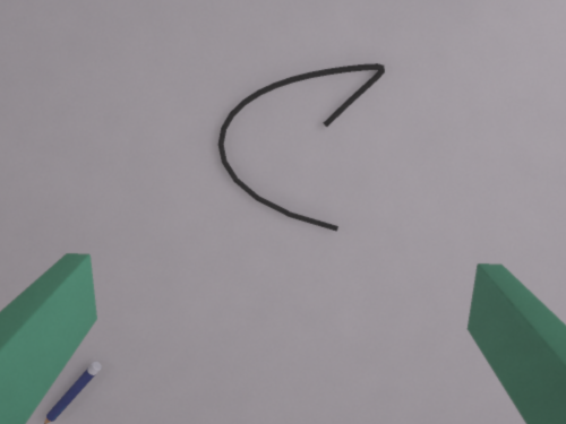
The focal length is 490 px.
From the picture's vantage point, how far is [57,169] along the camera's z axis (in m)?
0.375

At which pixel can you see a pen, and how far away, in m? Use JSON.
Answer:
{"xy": [73, 391], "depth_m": 0.433}

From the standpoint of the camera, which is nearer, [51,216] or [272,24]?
[272,24]

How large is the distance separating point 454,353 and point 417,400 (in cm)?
5.5

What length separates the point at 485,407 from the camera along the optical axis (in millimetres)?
430

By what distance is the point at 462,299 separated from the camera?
1.301 ft

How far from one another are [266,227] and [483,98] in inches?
7.17

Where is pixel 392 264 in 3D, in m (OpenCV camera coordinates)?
(0.085, 0.041, 0.389)

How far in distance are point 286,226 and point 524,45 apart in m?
0.208

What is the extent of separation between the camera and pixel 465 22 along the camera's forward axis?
32.8cm

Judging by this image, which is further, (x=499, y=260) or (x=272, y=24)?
(x=499, y=260)

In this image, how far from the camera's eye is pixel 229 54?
34.1 centimetres

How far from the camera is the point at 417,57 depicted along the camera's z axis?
337mm

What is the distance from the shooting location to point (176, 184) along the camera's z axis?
37.5 cm

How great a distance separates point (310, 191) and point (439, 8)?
0.502ft

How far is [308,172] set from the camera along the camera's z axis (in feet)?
1.205

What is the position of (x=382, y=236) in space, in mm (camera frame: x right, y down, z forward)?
(76, 19, 382)
